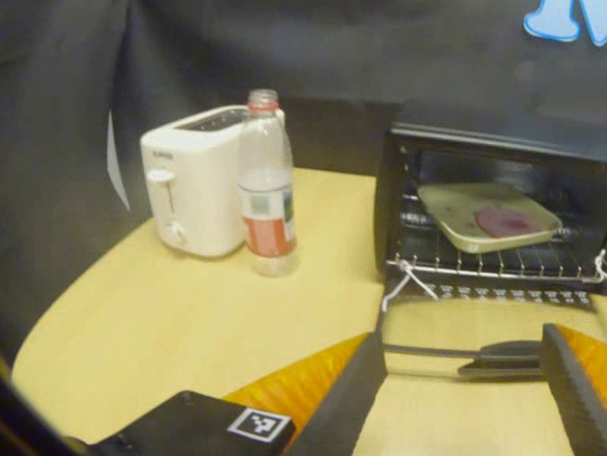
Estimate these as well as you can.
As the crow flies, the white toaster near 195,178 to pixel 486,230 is 13.6 inches.
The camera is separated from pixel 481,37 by 19.2 inches.
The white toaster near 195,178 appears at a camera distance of 15.8 inches.
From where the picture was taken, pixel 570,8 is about 15.2 inches away.
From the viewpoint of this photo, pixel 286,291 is 16.3 inches away.
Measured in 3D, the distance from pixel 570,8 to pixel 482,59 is 9.2 inches.
